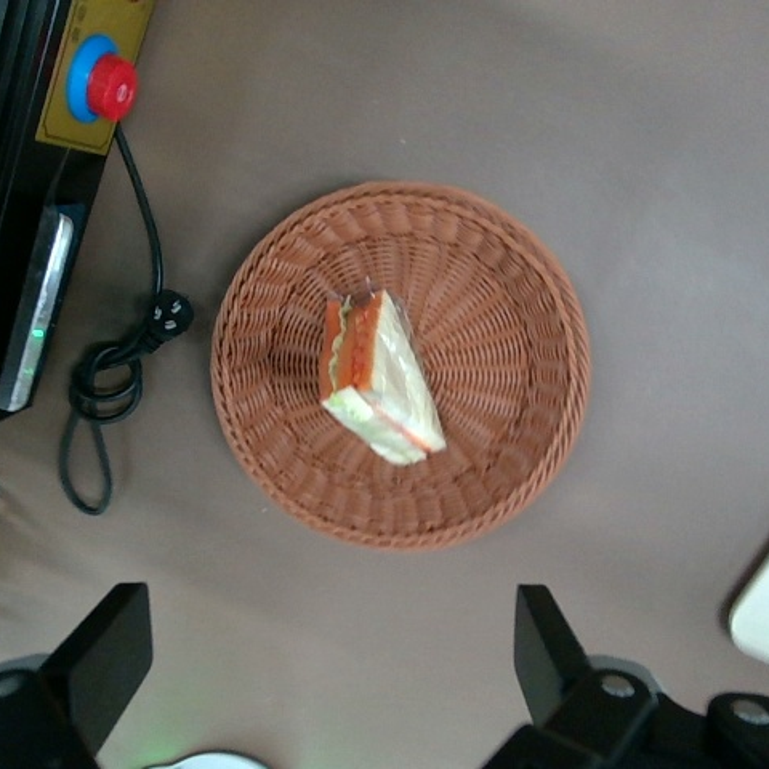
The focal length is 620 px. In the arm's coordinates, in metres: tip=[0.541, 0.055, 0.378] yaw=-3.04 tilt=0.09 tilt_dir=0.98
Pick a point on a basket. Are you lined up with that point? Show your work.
Basket: at (492, 321)
Where the gripper would land: (386, 378)
Error right in the picture ≈ 0.082 m
Error up in the picture ≈ 0.026 m
Picture right, in the arm's axes = (cos(yaw), sin(yaw)) = (cos(-3.04), sin(-3.04)) = (-0.995, -0.101)
Picture up, in the arm's axes = (-sin(yaw), cos(yaw)) = (0.101, -0.995)
Move = error right × picture right + error up × picture up = 0.082 × (-0.995, -0.101) + 0.026 × (0.101, -0.995) = (-0.079, -0.034) m
New position = tip + move = (0.541, 0.055) + (-0.079, -0.034) = (0.462, 0.021) m
Distance to move = √((-0.079)² + (-0.034)²) = 0.086 m
Lined up (within 0.02 m)? 0.086 ≥ 0.02, so no
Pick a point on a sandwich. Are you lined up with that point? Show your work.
Sandwich: at (377, 383)
Where the gripper would land: (386, 378)
Error right in the picture ≈ -0.005 m
Error up in the picture ≈ -0.001 m
Picture right, in the arm's axes = (cos(yaw), sin(yaw)) = (cos(-3.04), sin(-3.04)) = (-0.995, -0.101)
Picture up, in the arm's axes = (-sin(yaw), cos(yaw)) = (0.101, -0.995)
Move = error right × picture right + error up × picture up = -0.005 × (-0.995, -0.101) + (-0.001) × (0.101, -0.995) = (0.005, 0.002) m
New position = tip + move = (0.541, 0.055) + (0.005, 0.002) = (0.546, 0.057) m
Distance to move = √(0.005² + 0.002²) = 0.005 m
Lined up (within 0.02 m)? 0.005 < 0.02, so yes
